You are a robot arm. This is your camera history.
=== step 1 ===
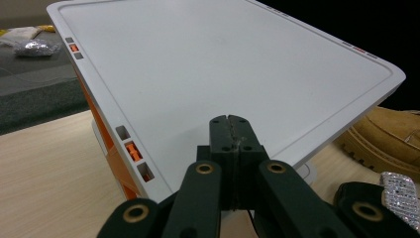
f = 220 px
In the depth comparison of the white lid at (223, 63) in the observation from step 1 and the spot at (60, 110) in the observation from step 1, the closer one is the white lid at (223, 63) in the observation from step 1.
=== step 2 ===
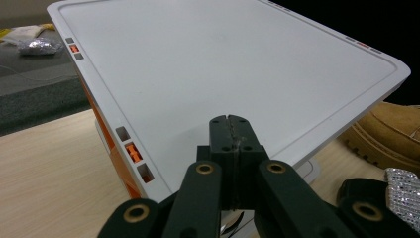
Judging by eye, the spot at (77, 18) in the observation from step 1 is 0.196 m from the camera.
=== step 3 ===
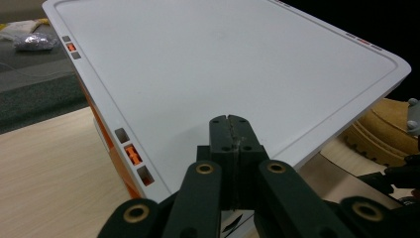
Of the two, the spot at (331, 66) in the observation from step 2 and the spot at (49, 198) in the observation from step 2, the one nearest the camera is the spot at (331, 66) in the observation from step 2.
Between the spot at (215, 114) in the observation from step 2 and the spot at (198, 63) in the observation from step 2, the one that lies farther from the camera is the spot at (198, 63) in the observation from step 2.
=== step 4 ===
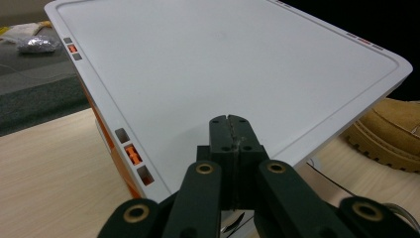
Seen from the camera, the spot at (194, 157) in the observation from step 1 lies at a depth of 0.090 m.
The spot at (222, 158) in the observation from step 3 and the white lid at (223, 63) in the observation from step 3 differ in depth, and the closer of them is the spot at (222, 158) in the observation from step 3.
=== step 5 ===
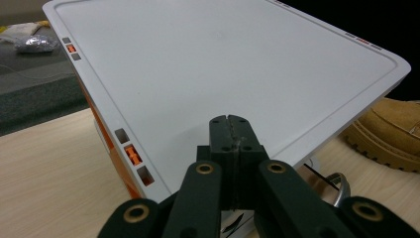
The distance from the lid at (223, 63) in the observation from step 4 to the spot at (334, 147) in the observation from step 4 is 0.273 m.
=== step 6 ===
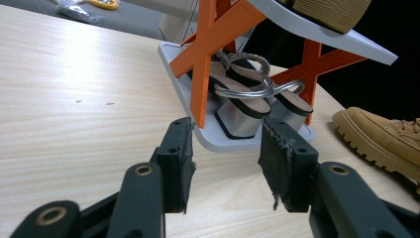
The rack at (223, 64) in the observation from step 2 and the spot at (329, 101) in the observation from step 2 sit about 0.080 m from each other.
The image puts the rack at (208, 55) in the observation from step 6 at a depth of 0.262 m.
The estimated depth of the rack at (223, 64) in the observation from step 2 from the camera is 0.167 m.
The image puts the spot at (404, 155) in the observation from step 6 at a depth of 0.373 m.
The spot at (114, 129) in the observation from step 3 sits 0.096 m from the camera.
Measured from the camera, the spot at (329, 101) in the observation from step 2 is 0.147 m away.
